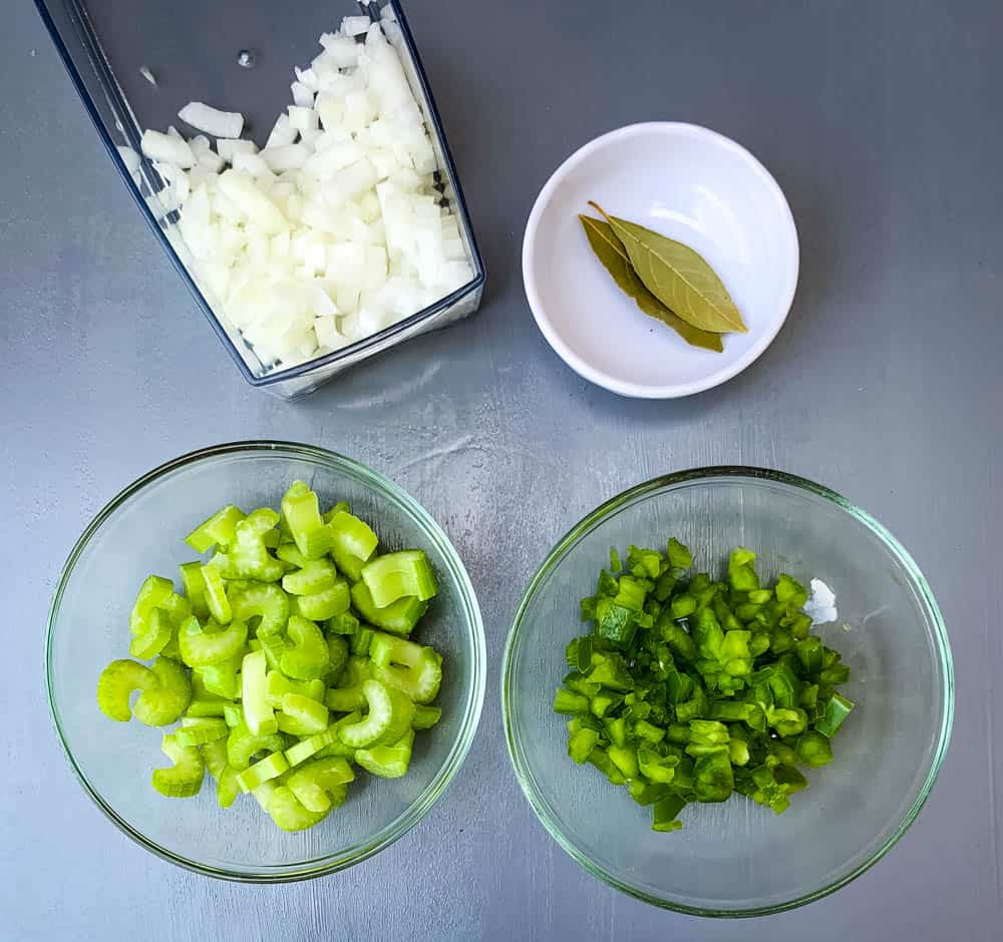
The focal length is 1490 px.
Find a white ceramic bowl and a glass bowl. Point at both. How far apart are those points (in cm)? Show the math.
White ceramic bowl: pixel (681, 210), depth ~ 54.3 cm
Glass bowl: pixel (863, 749), depth ~ 50.8 cm
Offset in the image plane ~ 19.8 cm
Depth offset = 54.3 - 50.8 = 3.5 cm
Total distance = sqrt(offset in the image plane**2 + depth offset**2) = sqrt(19.8**2 + 3.5**2) = 20.1 cm
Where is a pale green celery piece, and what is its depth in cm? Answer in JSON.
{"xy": [256, 695], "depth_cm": 47.0}
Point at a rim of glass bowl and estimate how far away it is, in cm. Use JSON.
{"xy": [677, 482], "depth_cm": 50.0}
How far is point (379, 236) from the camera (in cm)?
51.1
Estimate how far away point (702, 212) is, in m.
0.54
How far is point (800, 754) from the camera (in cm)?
49.3
